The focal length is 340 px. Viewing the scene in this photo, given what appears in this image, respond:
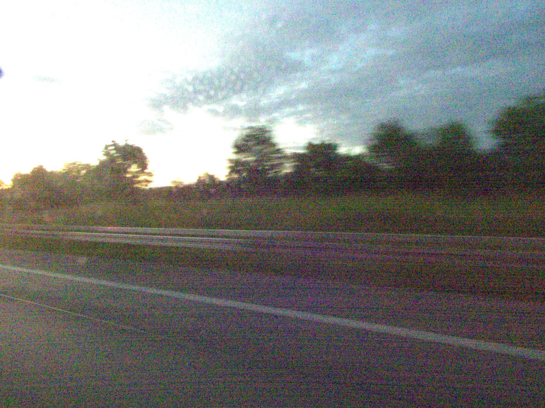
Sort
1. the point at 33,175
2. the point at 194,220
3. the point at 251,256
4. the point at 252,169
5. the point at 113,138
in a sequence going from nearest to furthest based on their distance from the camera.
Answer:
1. the point at 251,256
2. the point at 194,220
3. the point at 252,169
4. the point at 113,138
5. the point at 33,175

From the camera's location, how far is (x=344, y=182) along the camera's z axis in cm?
4604

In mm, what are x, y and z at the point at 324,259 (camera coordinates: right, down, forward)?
(1282, 1336, 8600)

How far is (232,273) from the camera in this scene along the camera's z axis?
8338 mm

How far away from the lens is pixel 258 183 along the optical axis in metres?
27.0

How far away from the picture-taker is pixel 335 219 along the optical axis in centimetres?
1246

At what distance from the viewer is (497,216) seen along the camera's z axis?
34.2ft

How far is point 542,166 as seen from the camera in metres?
29.8

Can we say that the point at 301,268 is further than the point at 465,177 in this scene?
No

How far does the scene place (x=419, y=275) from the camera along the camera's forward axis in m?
7.15

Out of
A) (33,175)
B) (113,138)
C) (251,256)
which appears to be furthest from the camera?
(33,175)

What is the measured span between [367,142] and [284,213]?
30623mm

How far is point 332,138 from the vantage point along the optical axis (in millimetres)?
51407

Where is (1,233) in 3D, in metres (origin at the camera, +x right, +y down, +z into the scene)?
(-14.24, 1.51, 17.25)

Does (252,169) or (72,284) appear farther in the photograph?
(252,169)

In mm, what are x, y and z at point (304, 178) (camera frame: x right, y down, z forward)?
(4910, -3801, 53468)

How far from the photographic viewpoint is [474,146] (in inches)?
1368

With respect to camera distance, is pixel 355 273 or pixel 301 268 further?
pixel 301 268

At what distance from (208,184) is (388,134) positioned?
130ft

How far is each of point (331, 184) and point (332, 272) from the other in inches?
1522

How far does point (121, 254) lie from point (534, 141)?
36.1 meters

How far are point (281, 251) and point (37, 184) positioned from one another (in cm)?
8523

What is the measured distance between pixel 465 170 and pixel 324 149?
1919 cm
